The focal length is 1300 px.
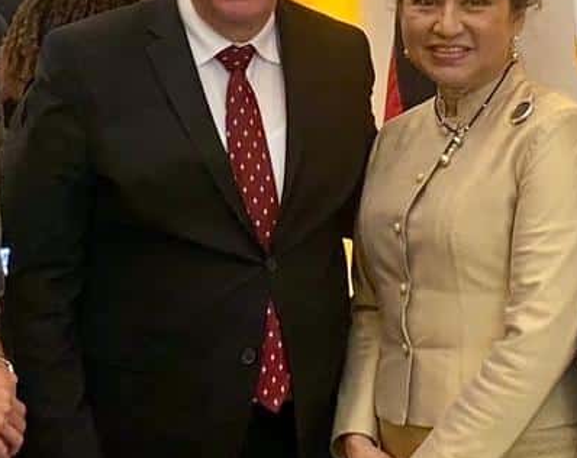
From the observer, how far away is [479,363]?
1.82m

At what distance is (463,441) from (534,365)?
0.14 meters

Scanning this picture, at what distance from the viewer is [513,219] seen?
70.9 inches

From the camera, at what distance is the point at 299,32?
79.4 inches

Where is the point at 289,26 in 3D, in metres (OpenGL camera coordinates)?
(0.00, 0.32, -2.01)

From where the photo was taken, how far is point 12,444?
1794mm

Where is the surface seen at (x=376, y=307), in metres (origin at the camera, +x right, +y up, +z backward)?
(0.14, -0.12, -2.01)

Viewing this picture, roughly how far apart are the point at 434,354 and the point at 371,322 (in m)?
0.17

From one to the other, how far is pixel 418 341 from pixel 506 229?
0.21 m

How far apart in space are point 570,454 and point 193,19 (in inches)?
33.3

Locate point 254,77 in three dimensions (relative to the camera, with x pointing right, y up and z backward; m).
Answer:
(-0.05, 0.23, -1.97)

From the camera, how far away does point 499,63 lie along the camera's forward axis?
1.88 m

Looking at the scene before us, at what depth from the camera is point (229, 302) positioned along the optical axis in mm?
1878

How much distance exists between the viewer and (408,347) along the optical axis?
1.89 m

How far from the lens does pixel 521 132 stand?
1819 mm

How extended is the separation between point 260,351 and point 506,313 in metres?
0.36

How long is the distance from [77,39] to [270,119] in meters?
0.31

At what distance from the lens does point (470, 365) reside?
1826mm
